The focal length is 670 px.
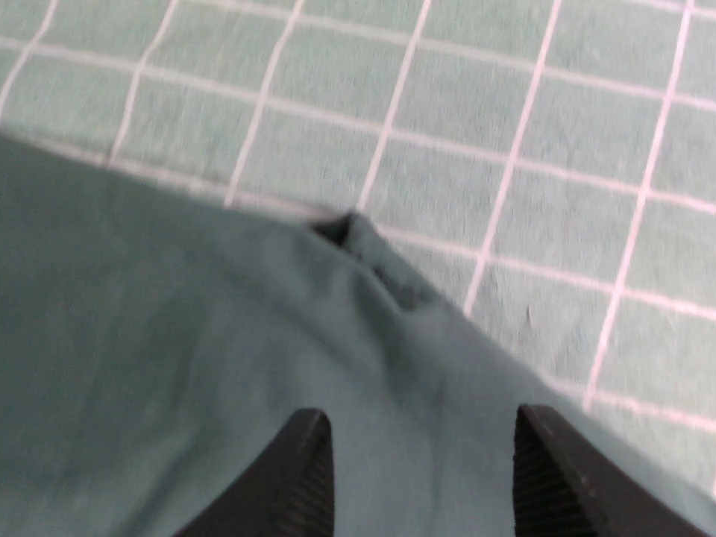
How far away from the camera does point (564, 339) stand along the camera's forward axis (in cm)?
23.2

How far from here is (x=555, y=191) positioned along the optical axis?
24.0 cm

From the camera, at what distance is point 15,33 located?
0.879 feet

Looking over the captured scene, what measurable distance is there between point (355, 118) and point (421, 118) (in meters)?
0.024

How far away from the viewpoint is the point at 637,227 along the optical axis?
0.235 metres

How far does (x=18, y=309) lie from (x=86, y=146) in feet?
0.205

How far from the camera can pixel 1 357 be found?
0.244 meters

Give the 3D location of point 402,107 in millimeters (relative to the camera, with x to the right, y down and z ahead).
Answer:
(16, -59, 249)

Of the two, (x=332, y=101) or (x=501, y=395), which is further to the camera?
(x=332, y=101)

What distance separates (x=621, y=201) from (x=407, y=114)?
83 millimetres

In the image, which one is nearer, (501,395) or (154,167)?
(501,395)

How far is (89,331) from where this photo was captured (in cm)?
24.2

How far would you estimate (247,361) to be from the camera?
0.777 ft

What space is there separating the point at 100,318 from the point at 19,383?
0.118 feet

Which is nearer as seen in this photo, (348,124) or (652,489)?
(652,489)

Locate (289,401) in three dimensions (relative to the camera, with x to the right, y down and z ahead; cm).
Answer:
(-2.3, 4.6, 23.5)

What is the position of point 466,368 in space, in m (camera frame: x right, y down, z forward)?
(0.037, 0.034, 0.229)

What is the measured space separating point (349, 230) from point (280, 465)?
0.154m

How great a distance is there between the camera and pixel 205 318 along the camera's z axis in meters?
0.239

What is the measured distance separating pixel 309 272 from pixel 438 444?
0.074 metres

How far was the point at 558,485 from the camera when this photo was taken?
0.089 meters
